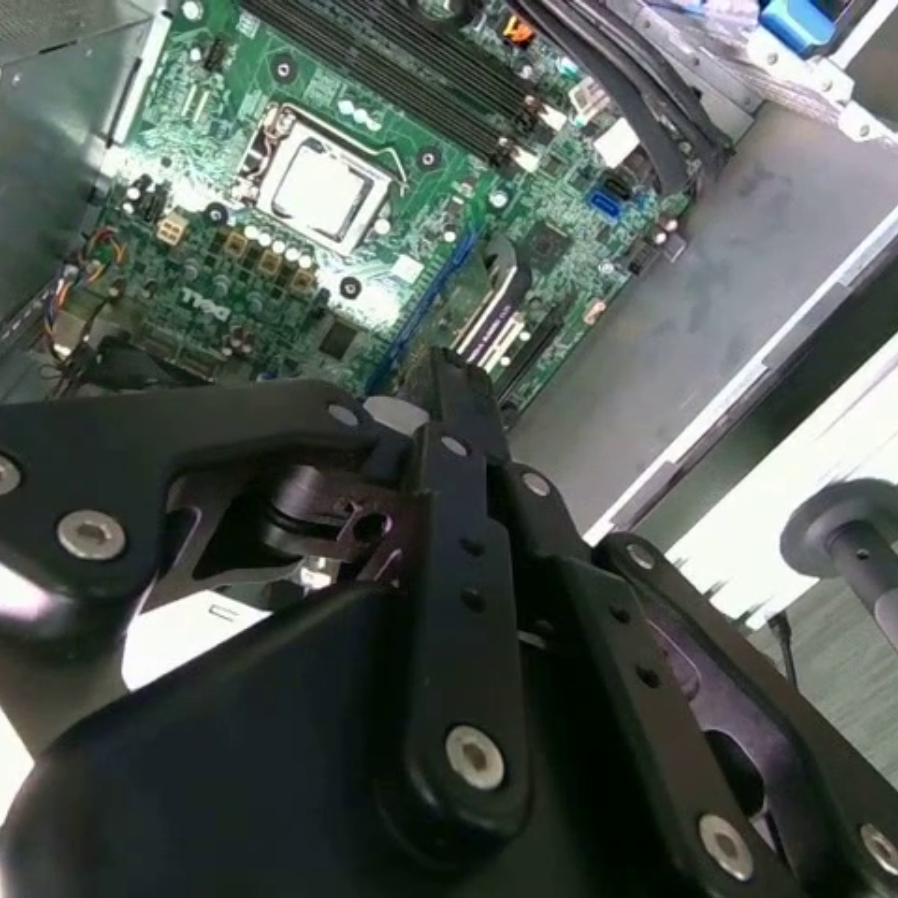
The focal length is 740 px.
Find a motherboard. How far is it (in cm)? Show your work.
Location: (356, 186)
Edge pixels: (115, 165), (674, 228)
Size in pixels = √((674 − 115)² + (228 − 165)²) = 563 px
True size ≈ 26.7 cm
Distance from the camera = focal length × true size / size in pixels = 740 × 26.7 / 563 = 35.1 cm
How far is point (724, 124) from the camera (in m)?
0.342
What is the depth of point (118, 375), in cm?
32.8
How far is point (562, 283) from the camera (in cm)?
37.8
